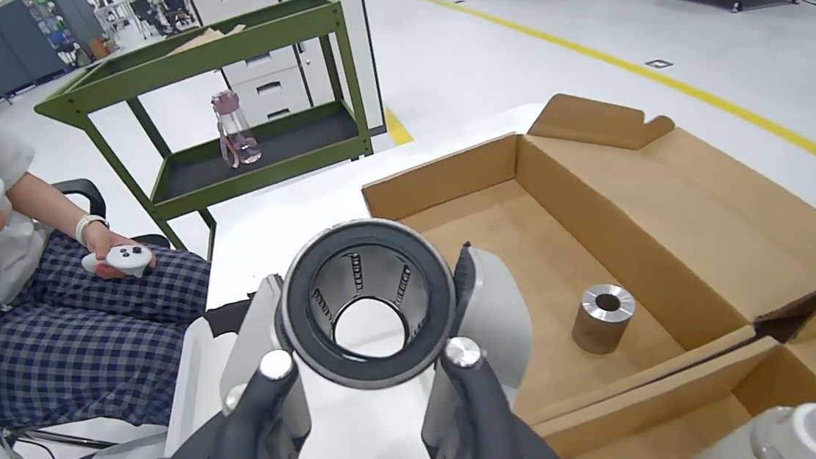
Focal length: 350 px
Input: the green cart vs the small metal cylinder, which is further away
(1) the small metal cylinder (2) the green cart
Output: (2) the green cart
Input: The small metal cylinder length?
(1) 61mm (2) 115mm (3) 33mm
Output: (1) 61mm
